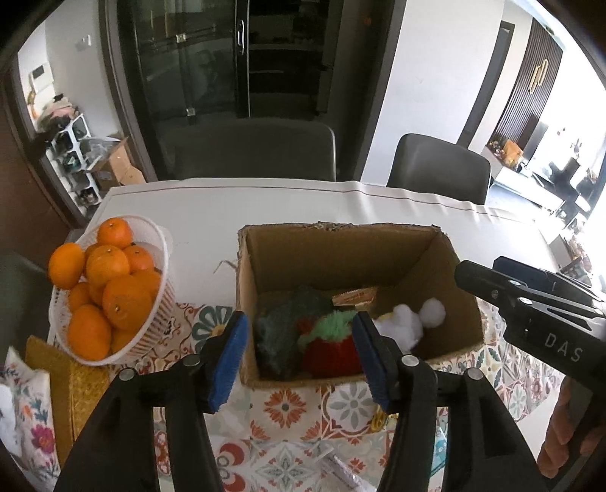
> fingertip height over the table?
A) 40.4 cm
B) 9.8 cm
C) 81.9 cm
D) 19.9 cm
D) 19.9 cm
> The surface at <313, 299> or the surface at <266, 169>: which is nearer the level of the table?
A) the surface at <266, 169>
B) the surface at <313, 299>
A) the surface at <266, 169>
